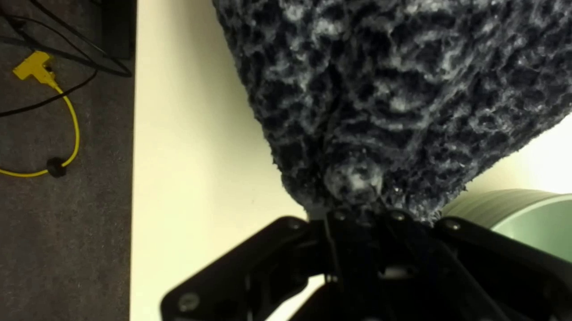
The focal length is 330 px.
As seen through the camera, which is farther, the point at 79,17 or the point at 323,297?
the point at 79,17

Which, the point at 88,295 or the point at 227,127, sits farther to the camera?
the point at 88,295

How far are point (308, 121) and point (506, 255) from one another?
8.1 cm

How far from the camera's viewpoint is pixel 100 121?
1.017 metres

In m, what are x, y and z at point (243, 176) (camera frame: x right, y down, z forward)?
(-0.039, 0.014, 0.292)

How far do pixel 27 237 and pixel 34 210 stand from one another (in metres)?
0.107

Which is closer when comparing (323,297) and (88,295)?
(323,297)

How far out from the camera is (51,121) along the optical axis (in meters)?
1.001

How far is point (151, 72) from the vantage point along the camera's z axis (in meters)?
0.257

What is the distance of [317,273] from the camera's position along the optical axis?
126 millimetres

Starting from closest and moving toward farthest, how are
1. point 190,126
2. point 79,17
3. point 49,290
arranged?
1. point 190,126
2. point 79,17
3. point 49,290

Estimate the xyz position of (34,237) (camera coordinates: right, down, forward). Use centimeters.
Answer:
(-85.1, 25.9, 110.5)

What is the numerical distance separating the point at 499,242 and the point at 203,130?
8.83 inches

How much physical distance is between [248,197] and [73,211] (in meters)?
1.053

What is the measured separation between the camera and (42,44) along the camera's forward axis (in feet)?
3.098

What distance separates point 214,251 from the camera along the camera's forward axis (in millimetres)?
312

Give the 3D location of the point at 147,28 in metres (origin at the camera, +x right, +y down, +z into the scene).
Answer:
(-0.104, -0.100, 0.246)

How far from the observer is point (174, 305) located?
0.273 feet

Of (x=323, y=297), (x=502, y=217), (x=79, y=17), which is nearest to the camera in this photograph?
(x=323, y=297)

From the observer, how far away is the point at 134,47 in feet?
3.079

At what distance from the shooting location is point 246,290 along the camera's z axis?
9.4 cm

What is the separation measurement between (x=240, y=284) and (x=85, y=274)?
1.338 metres

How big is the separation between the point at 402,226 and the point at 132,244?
0.870ft
